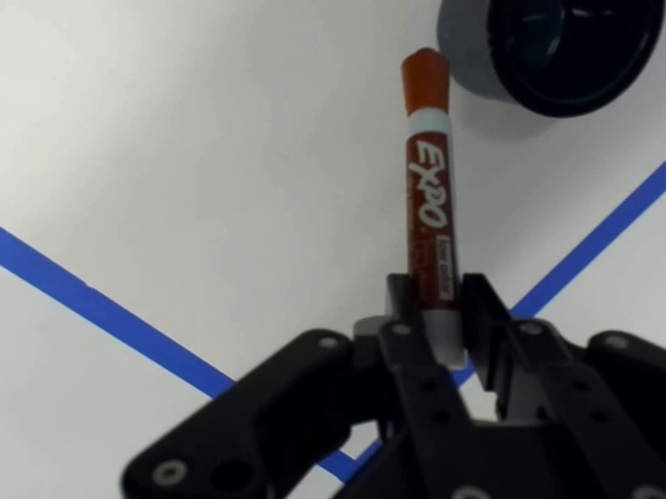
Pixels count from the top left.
Please determine how far apart the marker at x=432, y=186 and the cup at x=467, y=55 are. Report lengths in mm. Answer in JSON.
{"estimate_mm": 172}
When you look at this photo, can you tell me which of the two, the marker at x=432, y=186 or pixel x=392, y=278, is positioned farther away from the camera that took it? Answer in JSON.
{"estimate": "marker at x=432, y=186"}
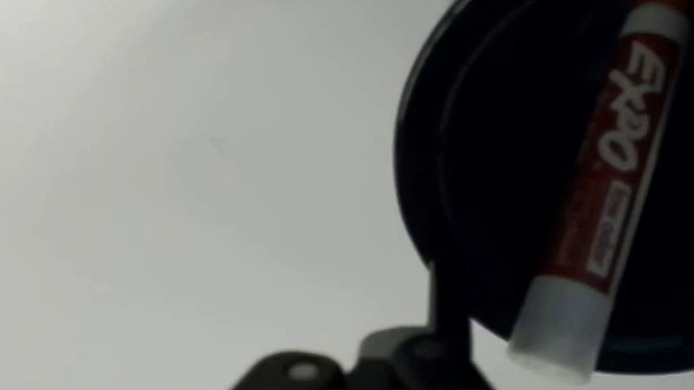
Please determine how far apart the red marker at x=611, y=167 and pixel x=95, y=161 are. Report lengths in mm. Answer in JSON.
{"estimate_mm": 183}
When you look at this photo, can you tell me which of the two, pixel x=345, y=249 or the red marker at x=611, y=167, is positioned farther away from the camera that took it? Answer in JSON.
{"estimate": "pixel x=345, y=249"}
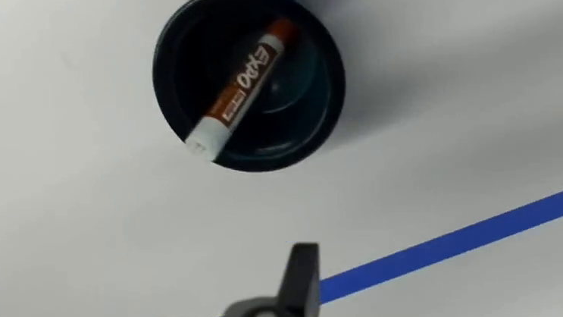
Please determine how far apart pixel x=502, y=294 and the marker at x=242, y=86 are. Report lengths in mm. Answer in JSON.
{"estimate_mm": 310}
When you look at this photo, can you tell me which of the two, the marker at x=242, y=86 or pixel x=539, y=199, is positioned farther away from the camera that took it? Answer in JSON.
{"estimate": "pixel x=539, y=199"}
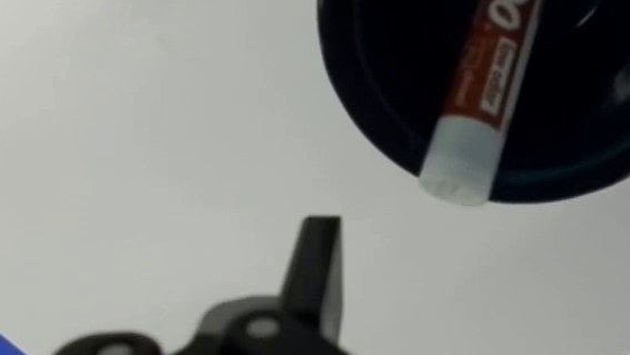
Please determine how far apart the marker at x=507, y=6 and pixel x=294, y=287 are. Report lengths in mm. Answer in JSON.
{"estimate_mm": 116}
When you look at this photo, can you tell me which of the two, the marker at x=507, y=6 or pixel x=60, y=257, is positioned farther away from the camera that took it? Answer in JSON.
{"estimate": "pixel x=60, y=257"}
